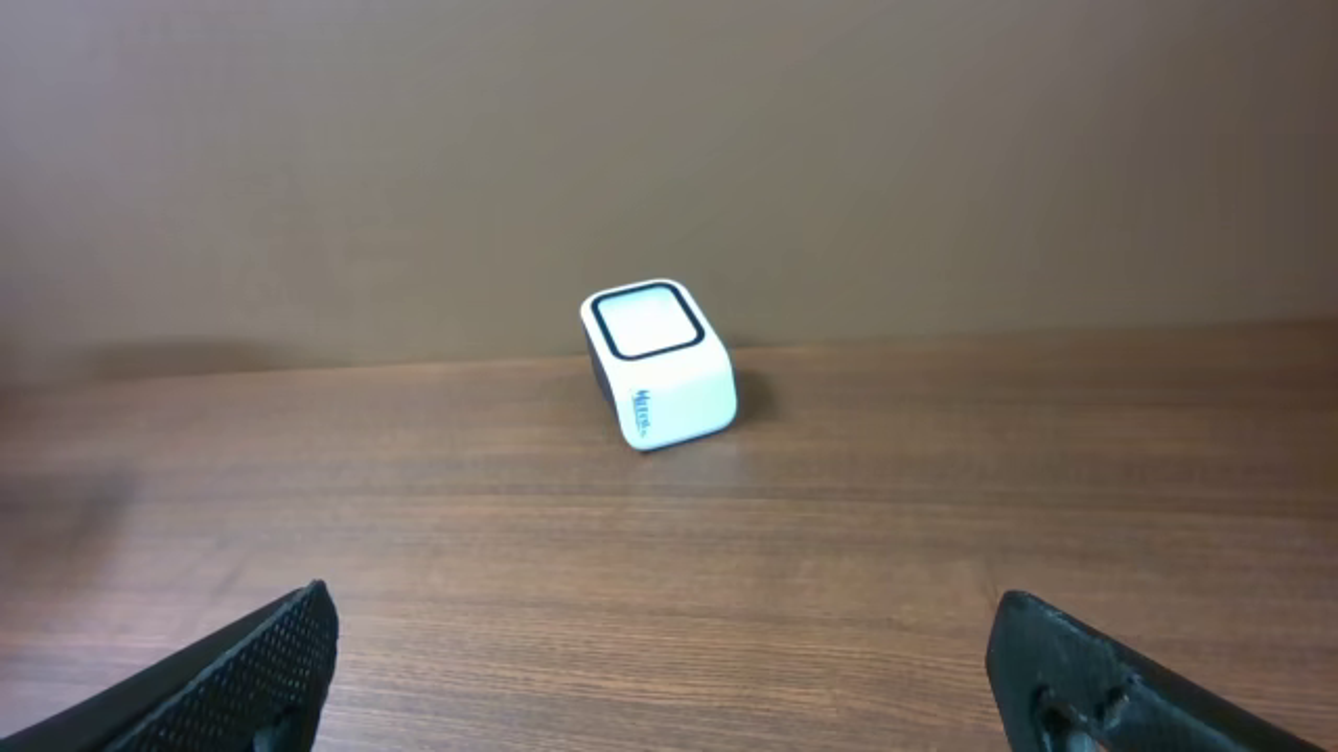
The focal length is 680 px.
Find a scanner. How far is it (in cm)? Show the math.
Position in the image: (659, 364)
Opposite edges: (601, 380), (722, 340)
Span in the image = √((722 − 601)² + (380 − 340)²) = 127 px
True span ≈ 9.4 cm
Distance = focal length × true span ÷ span in the image = 680 × 9.4 ÷ 127 = 50.3 cm
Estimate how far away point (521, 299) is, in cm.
65.6
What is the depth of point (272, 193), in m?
0.650
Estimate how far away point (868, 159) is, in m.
0.541
